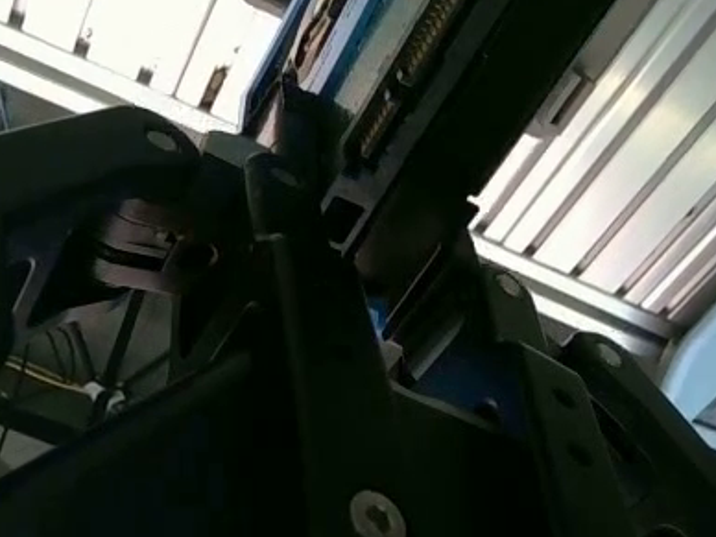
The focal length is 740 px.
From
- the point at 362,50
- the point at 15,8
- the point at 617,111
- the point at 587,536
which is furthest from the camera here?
the point at 617,111

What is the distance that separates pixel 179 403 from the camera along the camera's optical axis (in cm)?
7.6

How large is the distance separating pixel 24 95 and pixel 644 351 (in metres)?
1.157

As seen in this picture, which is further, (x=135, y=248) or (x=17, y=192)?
(x=135, y=248)

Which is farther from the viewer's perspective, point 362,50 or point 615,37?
point 615,37

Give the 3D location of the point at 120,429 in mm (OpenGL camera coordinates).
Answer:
(-23, -15, -70)

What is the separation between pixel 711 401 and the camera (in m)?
0.549

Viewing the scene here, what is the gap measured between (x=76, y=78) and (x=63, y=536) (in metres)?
0.426

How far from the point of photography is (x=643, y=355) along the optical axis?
57.1 cm

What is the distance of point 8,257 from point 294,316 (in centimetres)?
3.4

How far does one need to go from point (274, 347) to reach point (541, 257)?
1.491 feet

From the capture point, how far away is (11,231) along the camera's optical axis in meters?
0.082

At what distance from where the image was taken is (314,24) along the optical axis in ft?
0.630

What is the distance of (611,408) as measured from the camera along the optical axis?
0.116 metres

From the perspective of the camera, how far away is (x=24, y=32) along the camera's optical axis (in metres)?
0.409

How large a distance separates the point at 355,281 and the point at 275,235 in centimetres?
1.2

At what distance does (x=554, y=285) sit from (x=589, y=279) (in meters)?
0.025

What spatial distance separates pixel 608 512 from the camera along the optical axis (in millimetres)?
84

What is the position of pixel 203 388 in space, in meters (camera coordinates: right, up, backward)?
(-0.017, -0.013, -0.080)

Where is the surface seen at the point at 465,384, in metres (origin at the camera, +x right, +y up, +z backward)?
(0.016, -0.018, -0.115)

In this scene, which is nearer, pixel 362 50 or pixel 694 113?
pixel 362 50

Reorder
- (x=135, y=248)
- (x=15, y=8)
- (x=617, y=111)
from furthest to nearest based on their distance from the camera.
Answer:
(x=617, y=111), (x=15, y=8), (x=135, y=248)

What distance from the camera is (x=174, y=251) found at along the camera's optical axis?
4.31 inches
